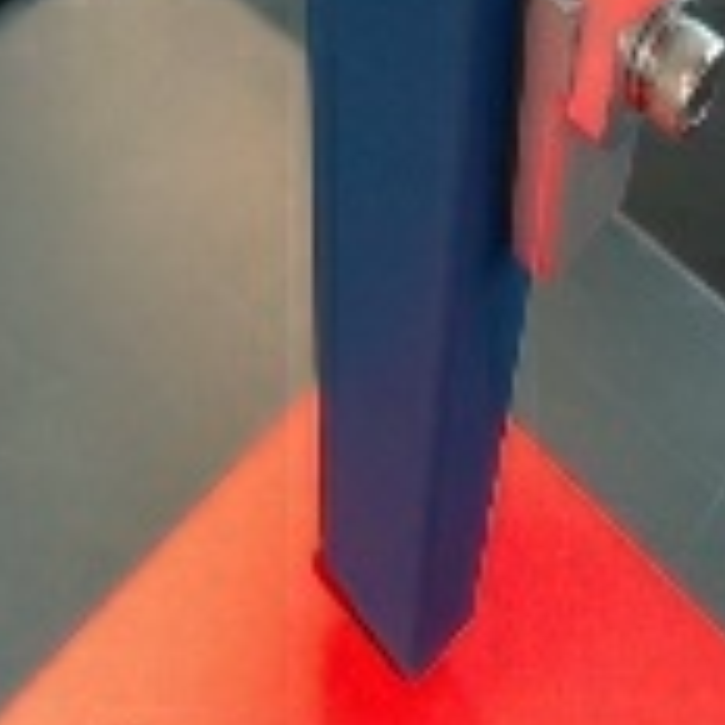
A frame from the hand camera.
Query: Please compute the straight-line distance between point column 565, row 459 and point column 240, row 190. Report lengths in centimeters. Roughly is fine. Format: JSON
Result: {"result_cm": 14}
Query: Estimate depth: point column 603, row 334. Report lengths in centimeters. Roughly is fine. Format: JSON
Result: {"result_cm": 34}
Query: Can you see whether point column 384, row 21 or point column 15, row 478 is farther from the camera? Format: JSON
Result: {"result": "point column 15, row 478"}
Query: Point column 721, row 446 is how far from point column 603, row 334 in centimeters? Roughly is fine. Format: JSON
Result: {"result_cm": 5}
